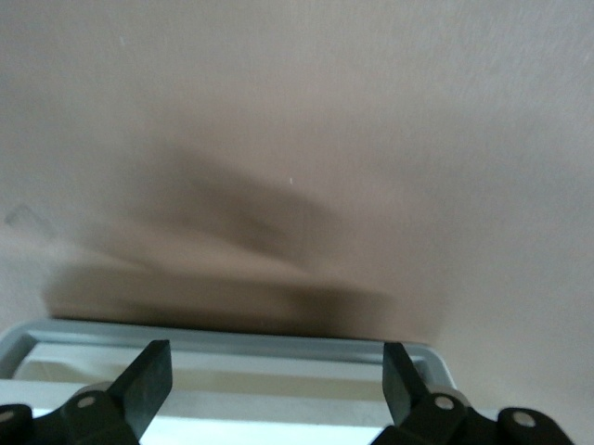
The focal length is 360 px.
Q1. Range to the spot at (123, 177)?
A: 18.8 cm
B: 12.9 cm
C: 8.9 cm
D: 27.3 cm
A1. A

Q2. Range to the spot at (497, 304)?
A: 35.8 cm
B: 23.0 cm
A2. B

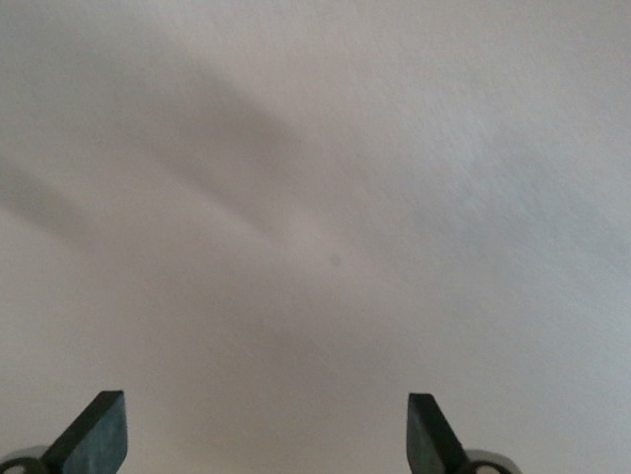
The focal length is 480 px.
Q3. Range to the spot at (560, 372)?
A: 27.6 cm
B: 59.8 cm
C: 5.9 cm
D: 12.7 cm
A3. A

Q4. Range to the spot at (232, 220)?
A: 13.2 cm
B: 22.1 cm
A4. B

